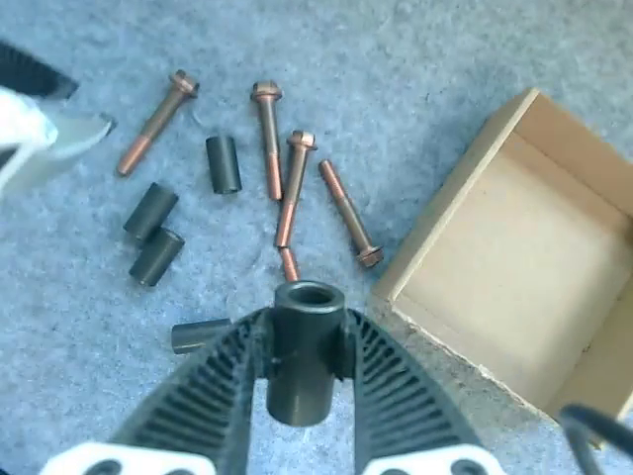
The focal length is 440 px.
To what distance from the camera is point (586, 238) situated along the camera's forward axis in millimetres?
308

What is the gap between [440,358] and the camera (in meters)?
0.30

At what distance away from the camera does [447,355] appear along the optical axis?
11.74 inches

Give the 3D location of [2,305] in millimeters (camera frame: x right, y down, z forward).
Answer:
(-198, 41, 270)

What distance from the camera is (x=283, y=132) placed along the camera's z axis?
0.964ft

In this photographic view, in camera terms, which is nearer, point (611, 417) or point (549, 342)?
point (611, 417)

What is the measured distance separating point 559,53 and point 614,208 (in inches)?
4.54

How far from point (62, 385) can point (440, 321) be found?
239mm

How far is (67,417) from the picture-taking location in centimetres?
27.0

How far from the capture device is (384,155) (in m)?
0.30

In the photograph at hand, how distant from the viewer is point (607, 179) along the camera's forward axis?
29.0cm

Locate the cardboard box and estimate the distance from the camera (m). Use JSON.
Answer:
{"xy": [499, 259], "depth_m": 0.302}

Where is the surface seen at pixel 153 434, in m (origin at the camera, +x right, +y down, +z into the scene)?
(-0.031, 0.035, 0.080)

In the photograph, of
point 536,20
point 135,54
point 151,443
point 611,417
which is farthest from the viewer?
point 536,20

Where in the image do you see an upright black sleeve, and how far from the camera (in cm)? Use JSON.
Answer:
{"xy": [304, 389], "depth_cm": 12.0}

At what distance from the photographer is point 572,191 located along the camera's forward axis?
30.9 cm

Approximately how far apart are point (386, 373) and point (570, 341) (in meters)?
0.26

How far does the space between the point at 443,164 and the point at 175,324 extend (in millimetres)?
204

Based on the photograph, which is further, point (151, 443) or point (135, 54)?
point (135, 54)
